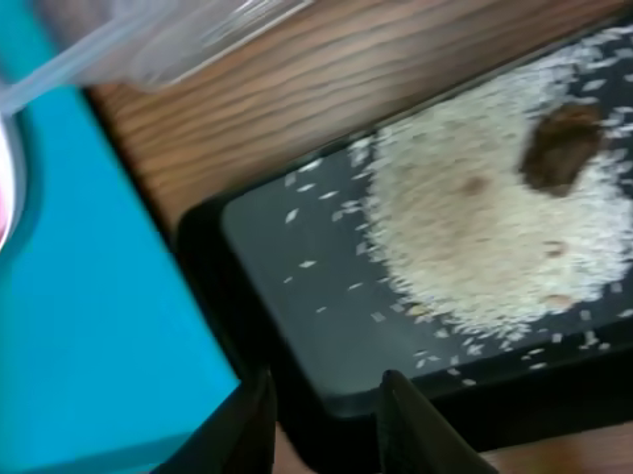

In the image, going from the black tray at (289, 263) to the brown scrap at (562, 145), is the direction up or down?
up
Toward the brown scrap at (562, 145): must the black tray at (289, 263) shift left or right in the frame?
right
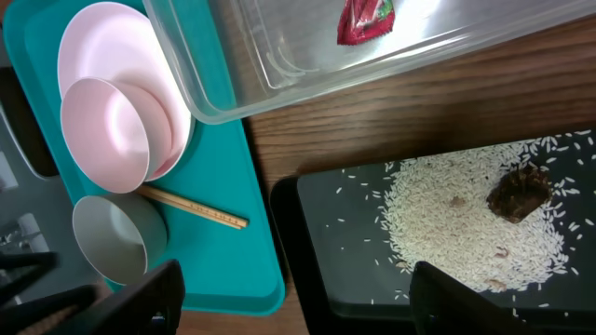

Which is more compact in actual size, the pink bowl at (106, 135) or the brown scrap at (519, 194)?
brown scrap
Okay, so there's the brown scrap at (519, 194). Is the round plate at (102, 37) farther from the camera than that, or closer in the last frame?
farther
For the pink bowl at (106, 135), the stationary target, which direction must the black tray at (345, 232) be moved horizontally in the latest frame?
left
